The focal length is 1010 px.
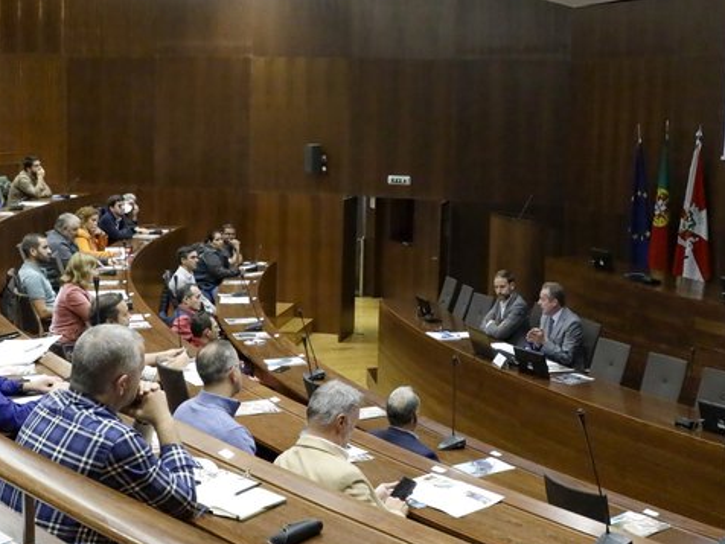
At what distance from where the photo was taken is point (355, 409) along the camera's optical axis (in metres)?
3.09

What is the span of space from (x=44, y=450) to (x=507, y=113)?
10.0m

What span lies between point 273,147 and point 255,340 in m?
5.93

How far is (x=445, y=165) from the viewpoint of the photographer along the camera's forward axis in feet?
38.9

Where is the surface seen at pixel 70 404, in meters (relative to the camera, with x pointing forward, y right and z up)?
(2.14, -0.61, -0.27)

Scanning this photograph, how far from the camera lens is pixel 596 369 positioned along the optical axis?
680cm

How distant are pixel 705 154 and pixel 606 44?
1.93m

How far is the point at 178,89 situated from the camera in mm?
12452

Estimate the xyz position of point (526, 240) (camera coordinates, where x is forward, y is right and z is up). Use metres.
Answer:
(10.13, 1.65, 0.33)

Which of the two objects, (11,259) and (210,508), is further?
(11,259)

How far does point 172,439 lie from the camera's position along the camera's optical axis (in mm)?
2473

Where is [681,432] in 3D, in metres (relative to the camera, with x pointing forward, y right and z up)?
(5.32, 1.67, -0.83)

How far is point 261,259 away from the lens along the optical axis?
41.0 feet

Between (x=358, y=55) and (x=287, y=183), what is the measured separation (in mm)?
1788

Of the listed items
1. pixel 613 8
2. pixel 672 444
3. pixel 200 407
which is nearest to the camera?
pixel 200 407

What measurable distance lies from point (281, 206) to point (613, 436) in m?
7.30

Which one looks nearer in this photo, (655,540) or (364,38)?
(655,540)

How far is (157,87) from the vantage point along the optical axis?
491 inches

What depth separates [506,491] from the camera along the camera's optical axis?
372 centimetres

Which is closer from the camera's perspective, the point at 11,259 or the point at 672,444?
the point at 672,444

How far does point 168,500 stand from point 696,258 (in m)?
8.01

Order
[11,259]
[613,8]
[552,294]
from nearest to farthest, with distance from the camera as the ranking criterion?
[552,294]
[11,259]
[613,8]

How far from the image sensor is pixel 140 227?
11966 millimetres
